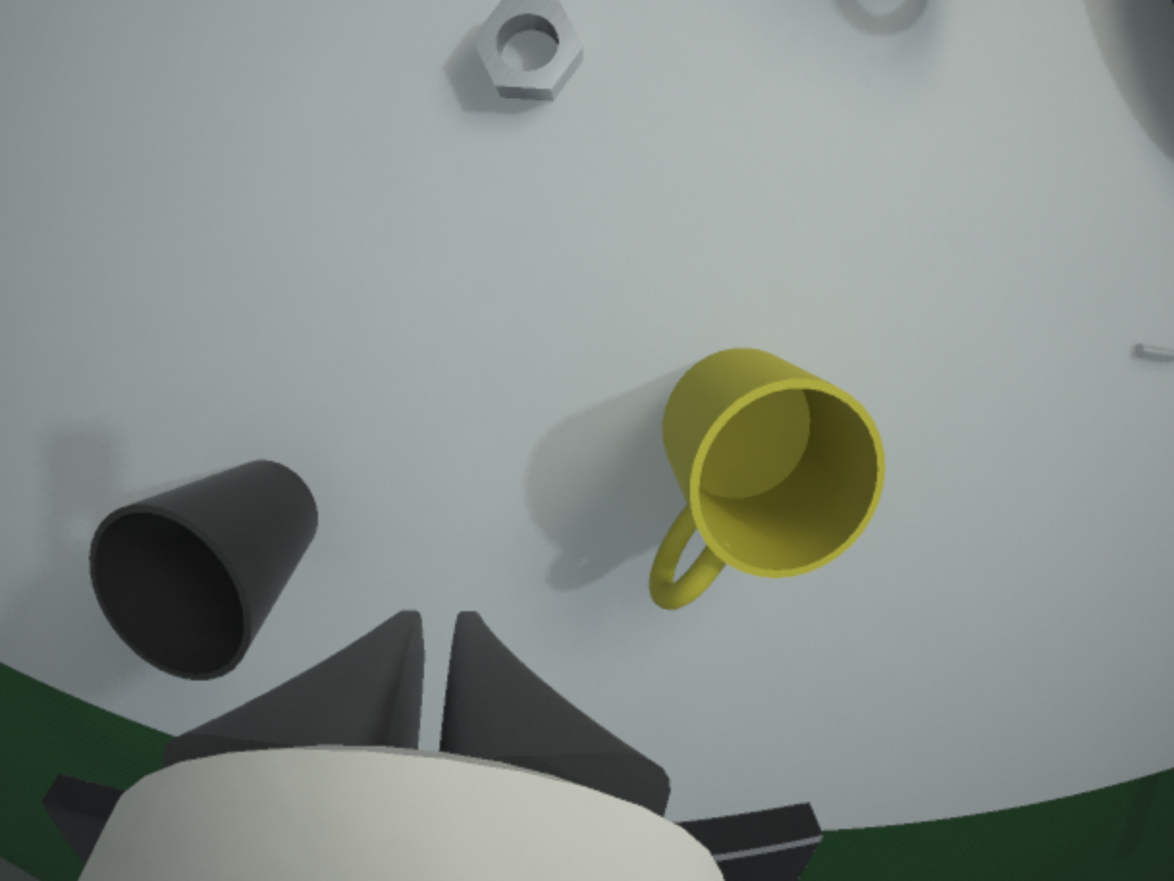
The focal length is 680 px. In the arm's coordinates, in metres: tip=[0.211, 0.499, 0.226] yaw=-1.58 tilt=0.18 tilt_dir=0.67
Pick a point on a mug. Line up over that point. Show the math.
Mug: pixel (764, 471)
Where the gripper would land: (528, 401)
Gap right in the image ≈ 0.103 m
Gap up in the image ≈ -0.029 m
Image right, in the arm's axes = (cos(yaw), sin(yaw)) = (cos(-1.58), sin(-1.58)) = (-0.009, -1.000)
Image up, in the arm's axes = (-sin(yaw), cos(yaw)) = (1.000, -0.009)
Move = gap right · image right + gap up · image up = 0.103 · (-0.009, -1.000) + (-0.029) · (1.000, -0.009) = (-0.030, -0.103) m
Goal = tip + move = (0.211, 0.499) + (-0.030, -0.103) = (0.181, 0.396) m
Distance to move = √((-0.030)² + (-0.103)²) = 0.107 m
Lined up already (within 0.02 m)? 0.107 ≥ 0.02, so no
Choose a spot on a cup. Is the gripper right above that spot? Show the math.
Cup: pixel (187, 581)
Where the gripper would land: (528, 401)
Gap right in the image ≈ -0.146 m
Gap up in the image ≈ -0.075 m
Image right, in the arm's axes = (cos(yaw), sin(yaw)) = (cos(-1.58), sin(-1.58)) = (-0.009, -1.000)
Image up, in the arm's axes = (-sin(yaw), cos(yaw)) = (1.000, -0.009)
Move = gap right · image right + gap up · image up = -0.146 · (-0.009, -1.000) + (-0.075) · (1.000, -0.009) = (-0.074, 0.147) m
Goal = tip + move = (0.211, 0.499) + (-0.074, 0.147) = (0.137, 0.646) m
Distance to move = √((-0.074)² + 0.147²) = 0.165 m
Lined up (within 0.02 m)? 0.165 ≥ 0.02, so no
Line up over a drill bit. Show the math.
Drill bit: pixel (1163, 353)
Where the gripper would land: (528, 401)
Gap right in the image ≈ 0.346 m
Gap up in the image ≈ 0.027 m
Image right, in the arm's axes = (cos(yaw), sin(yaw)) = (cos(-1.58), sin(-1.58)) = (-0.009, -1.000)
Image up, in the arm's axes = (-sin(yaw), cos(yaw)) = (1.000, -0.009)
Move = gap right · image right + gap up · image up = 0.346 · (-0.009, -1.000) + 0.027 · (1.000, -0.009) = (0.024, -0.346) m
Goal = tip + move = (0.211, 0.499) + (0.024, -0.346) = (0.235, 0.153) m
Distance to move = √(0.024² + (-0.346)²) = 0.347 m
Lined up already (within 0.02 m)? 0.347 ≥ 0.02, so no
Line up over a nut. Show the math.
Nut: pixel (529, 20)
Where the gripper would land: (528, 401)
Gap right in the image ≈ 0.003 m
Gap up in the image ≈ 0.160 m
Image right, in the arm's axes = (cos(yaw), sin(yaw)) = (cos(-1.58), sin(-1.58)) = (-0.009, -1.000)
Image up, in the arm's axes = (-sin(yaw), cos(yaw)) = (1.000, -0.009)
Move = gap right · image right + gap up · image up = 0.003 · (-0.009, -1.000) + 0.160 · (1.000, -0.009) = (0.160, -0.004) m
Goal = tip + move = (0.211, 0.499) + (0.160, -0.004) = (0.371, 0.495) m
Distance to move = √(0.160² + (-0.004)²) = 0.160 m
Lined up already (within 0.02 m)? 0.160 ≥ 0.02, so no
